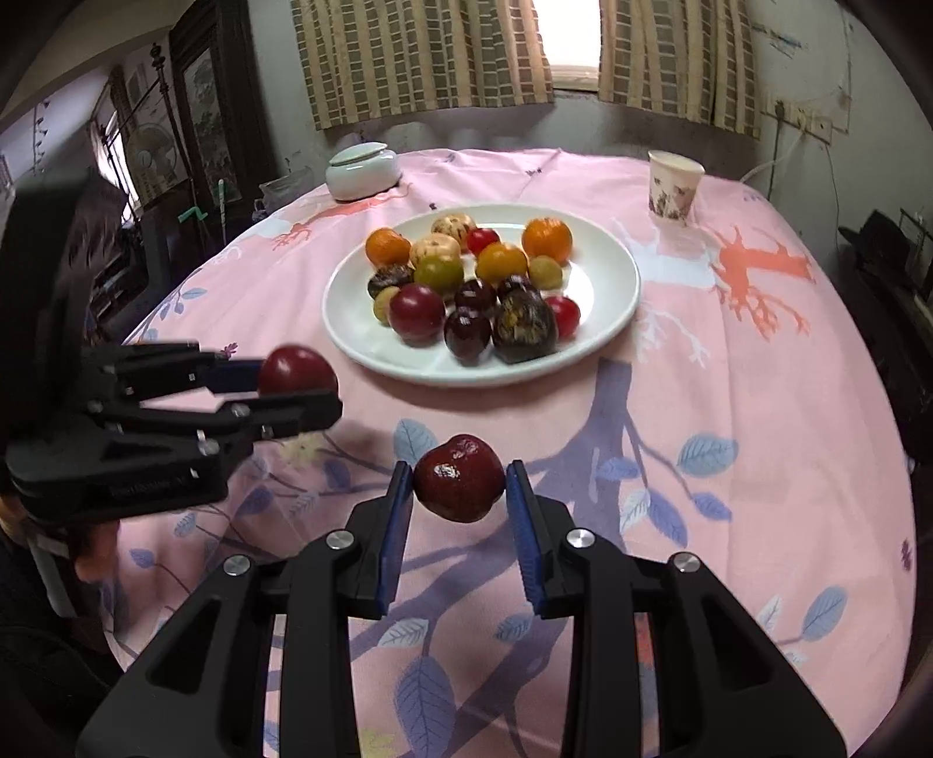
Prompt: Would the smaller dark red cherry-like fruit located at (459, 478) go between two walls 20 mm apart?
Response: no

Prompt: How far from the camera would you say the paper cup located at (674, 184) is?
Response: 315 mm

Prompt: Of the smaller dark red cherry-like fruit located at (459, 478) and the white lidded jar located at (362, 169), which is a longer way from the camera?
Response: the white lidded jar

